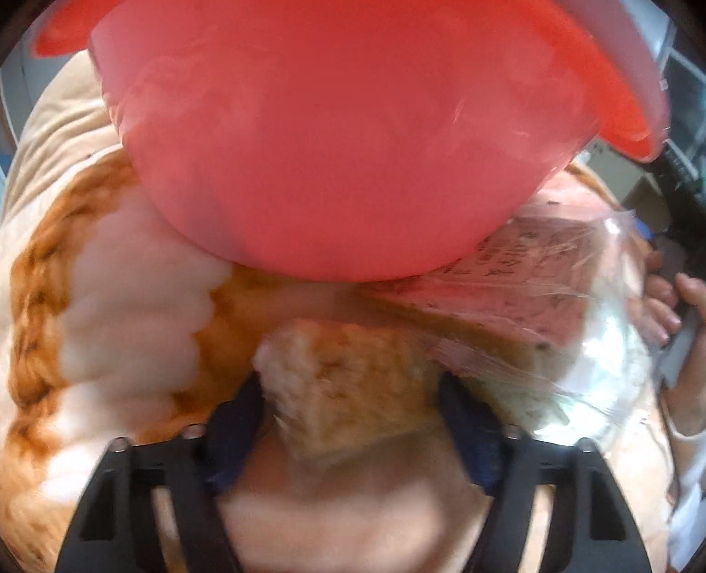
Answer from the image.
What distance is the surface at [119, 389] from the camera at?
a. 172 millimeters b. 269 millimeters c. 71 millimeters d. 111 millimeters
c
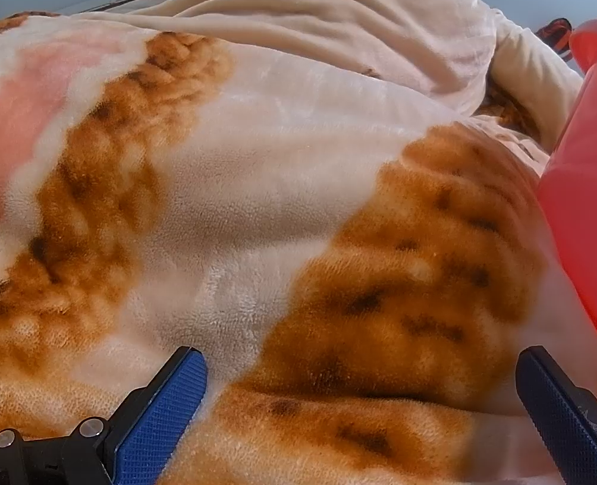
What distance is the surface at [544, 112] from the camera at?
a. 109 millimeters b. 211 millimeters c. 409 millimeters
c
